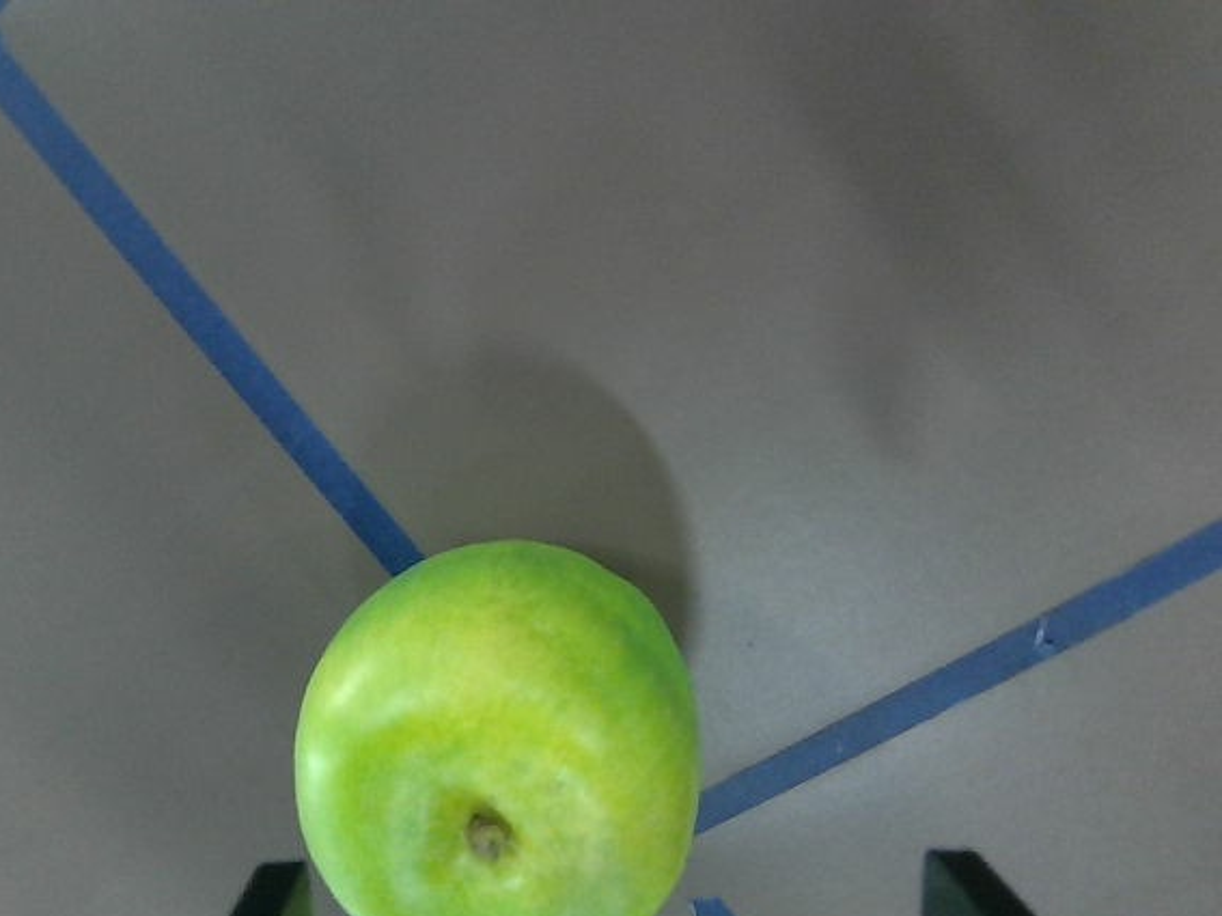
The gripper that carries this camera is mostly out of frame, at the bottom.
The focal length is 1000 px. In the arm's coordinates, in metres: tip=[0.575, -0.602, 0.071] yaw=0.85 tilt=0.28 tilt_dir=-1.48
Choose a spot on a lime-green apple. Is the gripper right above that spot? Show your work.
Lime-green apple: pixel (496, 759)
Where the gripper would land: (618, 838)
Gap right in the picture: about -0.020 m
Gap up in the picture: about 0.014 m
Picture right, in the arm's axes = (cos(yaw), sin(yaw)) = (cos(0.85), sin(0.85)) = (0.660, 0.751)
Picture up, in the arm's axes = (-sin(yaw), cos(yaw)) = (-0.751, 0.660)
Move = gap right * picture right + gap up * picture up = -0.020 * (0.660, 0.751) + 0.014 * (-0.751, 0.660) = (-0.024, -0.006) m
Target = tip + move = (0.575, -0.602) + (-0.024, -0.006) = (0.551, -0.608) m
Distance to move = sqrt((-0.024)^2 + (-0.006)^2) = 0.025 m
Lined up (within 0.02 m)? 0.025 >= 0.02, so no
